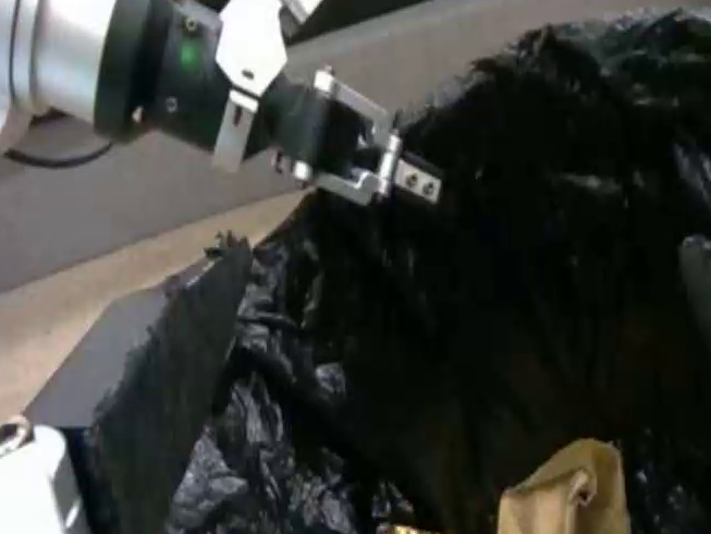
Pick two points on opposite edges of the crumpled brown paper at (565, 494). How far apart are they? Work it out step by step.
Physical size ≈ 7.9 cm
Edges: (508, 487), (626, 502)
Size in the image = √((626 − 508)² + (502 − 487)²) = 119 px
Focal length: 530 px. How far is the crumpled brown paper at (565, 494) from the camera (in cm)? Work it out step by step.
Depth = focal length × physical size ÷ size in the image = 530 × 7.9 ÷ 119 = 35.2 cm
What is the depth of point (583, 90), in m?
0.272
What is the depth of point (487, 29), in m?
0.837
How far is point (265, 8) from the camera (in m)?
0.250
